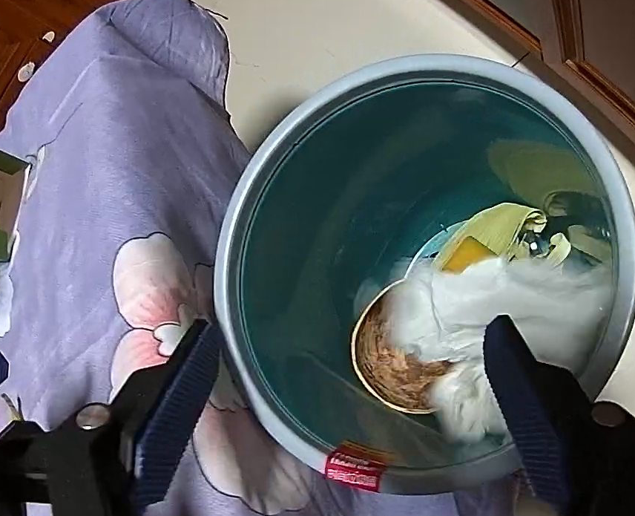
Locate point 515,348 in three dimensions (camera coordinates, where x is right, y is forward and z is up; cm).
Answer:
(4.5, 9.6, -2.2)

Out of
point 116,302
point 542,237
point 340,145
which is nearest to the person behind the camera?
point 116,302

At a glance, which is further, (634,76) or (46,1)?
(46,1)

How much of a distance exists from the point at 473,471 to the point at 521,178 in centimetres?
22.0

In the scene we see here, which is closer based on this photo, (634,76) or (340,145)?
(340,145)

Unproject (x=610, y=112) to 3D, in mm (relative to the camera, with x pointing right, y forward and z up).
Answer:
(357, 453, 171)

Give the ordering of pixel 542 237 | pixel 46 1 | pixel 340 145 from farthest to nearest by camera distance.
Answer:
pixel 46 1 > pixel 542 237 > pixel 340 145

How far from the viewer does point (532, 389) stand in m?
0.083

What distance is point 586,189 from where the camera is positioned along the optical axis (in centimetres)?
21.0

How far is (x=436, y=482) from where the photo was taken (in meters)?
0.190

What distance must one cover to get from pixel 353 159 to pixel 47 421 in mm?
288

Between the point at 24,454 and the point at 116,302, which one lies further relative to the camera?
the point at 116,302

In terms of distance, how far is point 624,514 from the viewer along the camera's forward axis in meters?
0.049

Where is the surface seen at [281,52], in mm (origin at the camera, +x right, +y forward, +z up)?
(-85, 936, 452)

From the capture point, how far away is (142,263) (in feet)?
0.799

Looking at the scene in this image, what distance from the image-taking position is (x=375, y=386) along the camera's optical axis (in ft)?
1.094

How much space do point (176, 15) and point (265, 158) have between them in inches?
12.65

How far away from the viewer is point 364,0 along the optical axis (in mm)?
836

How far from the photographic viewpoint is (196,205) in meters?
0.305

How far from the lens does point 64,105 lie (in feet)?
1.169

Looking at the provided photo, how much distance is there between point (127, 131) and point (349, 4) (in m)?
0.740

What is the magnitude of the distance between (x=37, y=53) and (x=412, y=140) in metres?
1.404

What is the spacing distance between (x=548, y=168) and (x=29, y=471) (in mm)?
295
